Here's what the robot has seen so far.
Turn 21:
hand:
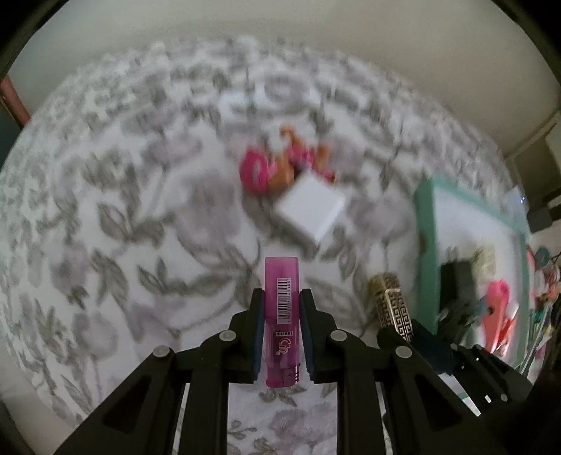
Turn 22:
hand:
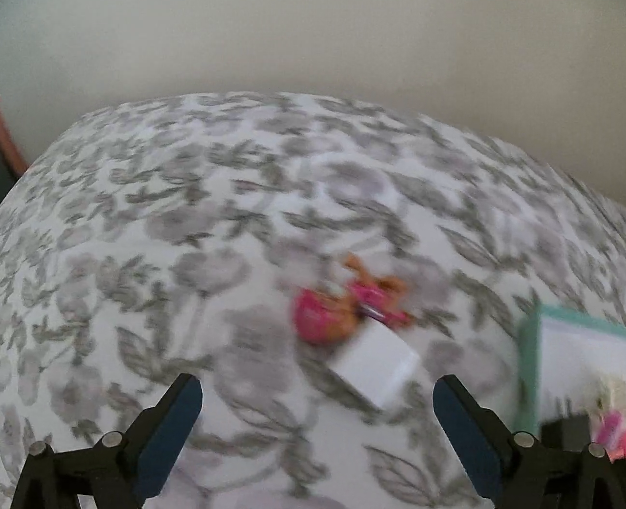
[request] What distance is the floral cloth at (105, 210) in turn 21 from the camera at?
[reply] ~5.7 inches
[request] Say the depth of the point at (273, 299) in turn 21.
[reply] ~4.3 inches
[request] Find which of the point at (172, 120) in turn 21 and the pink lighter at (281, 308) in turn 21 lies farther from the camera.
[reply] the point at (172, 120) in turn 21
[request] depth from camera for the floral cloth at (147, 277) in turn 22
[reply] ~8.9 inches
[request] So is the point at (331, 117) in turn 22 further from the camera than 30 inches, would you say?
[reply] no
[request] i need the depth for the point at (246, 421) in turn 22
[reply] ~6.4 inches
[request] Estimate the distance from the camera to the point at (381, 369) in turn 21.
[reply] ~2.4 inches
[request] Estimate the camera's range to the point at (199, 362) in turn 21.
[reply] ~2.4 inches
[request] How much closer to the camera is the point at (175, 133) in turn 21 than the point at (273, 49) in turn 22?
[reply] 8.2 inches
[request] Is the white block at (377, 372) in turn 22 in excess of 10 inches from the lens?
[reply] no
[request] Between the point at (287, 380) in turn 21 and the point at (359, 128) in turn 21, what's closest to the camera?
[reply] the point at (287, 380) in turn 21
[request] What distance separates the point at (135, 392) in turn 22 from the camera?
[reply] ~6.7 inches
